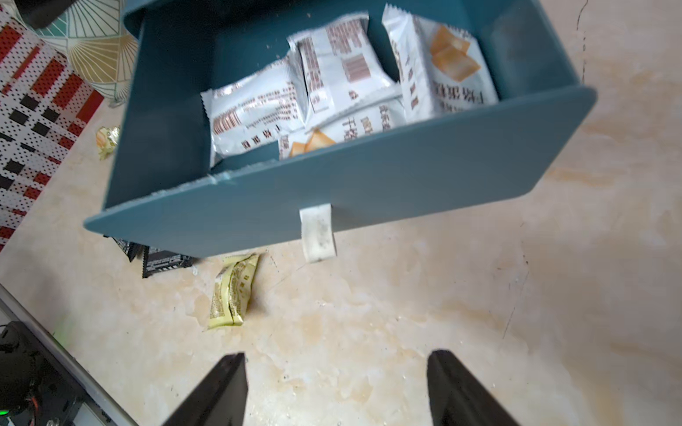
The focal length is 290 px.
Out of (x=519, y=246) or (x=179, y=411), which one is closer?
(x=179, y=411)

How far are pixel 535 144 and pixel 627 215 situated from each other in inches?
9.44

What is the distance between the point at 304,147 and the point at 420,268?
18.5cm

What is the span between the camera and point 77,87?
583 mm

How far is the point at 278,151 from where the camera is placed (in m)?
0.18

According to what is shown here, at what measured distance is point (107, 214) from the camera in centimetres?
11.4

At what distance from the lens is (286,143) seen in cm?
16.3

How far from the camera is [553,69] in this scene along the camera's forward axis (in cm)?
9.5

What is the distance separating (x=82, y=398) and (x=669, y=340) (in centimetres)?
57.1

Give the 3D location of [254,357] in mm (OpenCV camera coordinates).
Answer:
(-90, 140, 304)

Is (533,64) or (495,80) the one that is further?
(495,80)

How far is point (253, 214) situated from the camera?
0.12 metres

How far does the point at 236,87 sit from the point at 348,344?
0.23 m

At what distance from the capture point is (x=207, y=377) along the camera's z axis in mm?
80

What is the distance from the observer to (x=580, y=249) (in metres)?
0.26

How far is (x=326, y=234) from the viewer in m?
0.12

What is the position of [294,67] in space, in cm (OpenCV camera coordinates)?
(-2.7, -7.8, 16.7)

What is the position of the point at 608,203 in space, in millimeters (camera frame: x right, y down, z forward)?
(232, -8, 263)

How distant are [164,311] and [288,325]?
0.17 meters

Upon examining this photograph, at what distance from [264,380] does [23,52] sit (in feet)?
2.25

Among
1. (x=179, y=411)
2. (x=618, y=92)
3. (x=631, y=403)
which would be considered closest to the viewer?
(x=179, y=411)

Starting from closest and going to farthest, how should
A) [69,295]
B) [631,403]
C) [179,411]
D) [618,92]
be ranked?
1. [179,411]
2. [631,403]
3. [618,92]
4. [69,295]

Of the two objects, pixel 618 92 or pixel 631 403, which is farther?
pixel 618 92
